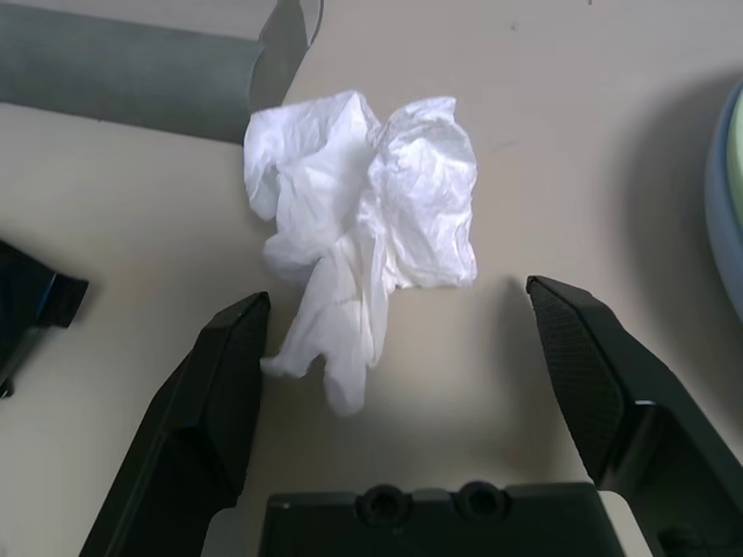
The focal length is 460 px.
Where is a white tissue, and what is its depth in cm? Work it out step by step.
Pixel: (367, 197)
Endpoints: (353, 90), (377, 361)
Size in pixels = √((377 − 353)² + (361 − 90)²) = 272 px
Real size ≈ 6.8 cm
Distance = focal length × real size / size in pixels = 460 × 6.8 / 272 = 11.5 cm
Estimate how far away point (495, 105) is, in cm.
16.3
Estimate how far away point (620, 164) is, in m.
0.149
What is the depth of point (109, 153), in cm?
15.0
